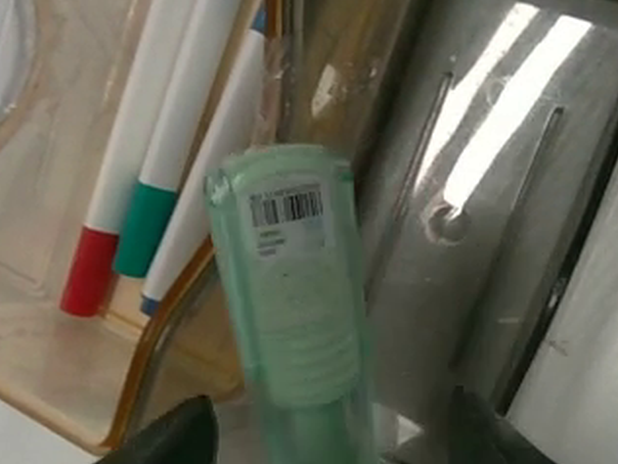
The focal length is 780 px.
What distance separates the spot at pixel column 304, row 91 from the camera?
roughly 19.5 centimeters
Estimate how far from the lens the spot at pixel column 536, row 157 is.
roughly 20.7 centimeters
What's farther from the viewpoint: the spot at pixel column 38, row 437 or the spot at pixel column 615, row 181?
the spot at pixel column 38, row 437
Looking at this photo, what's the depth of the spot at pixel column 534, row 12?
roughly 20.9 centimeters
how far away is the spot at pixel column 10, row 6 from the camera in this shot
roughly 28.9 centimeters
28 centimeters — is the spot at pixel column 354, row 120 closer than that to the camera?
yes
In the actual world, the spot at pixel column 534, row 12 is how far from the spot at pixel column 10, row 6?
roughly 18.5 centimeters
